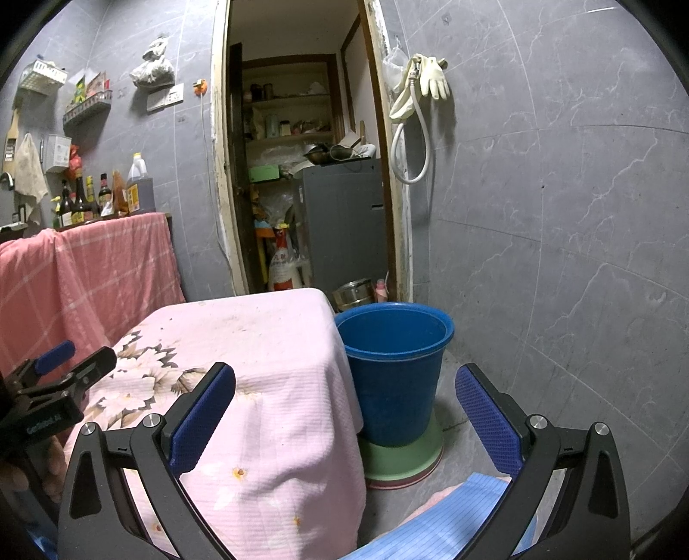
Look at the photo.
Give me the range from the camera to the spot at pixel (302, 140).
201.5 cm, roughly.
So how far away from us is the spot at pixel (138, 401) in this picture?
The depth is 26.8 cm.
Can you tell how far the tabletop @ (259, 345) is from the camera?
38.6 cm, roughly.
Depth to the whole blue bucket @ (394, 371), please.
Approximately 44.5 cm.
Depth of the spot at pixel (334, 502) from the viewer?
Somewhere near 26.6 cm.
I wonder if the spot at pixel (560, 354) is further away from the camera than the spot at pixel (243, 422).
Yes
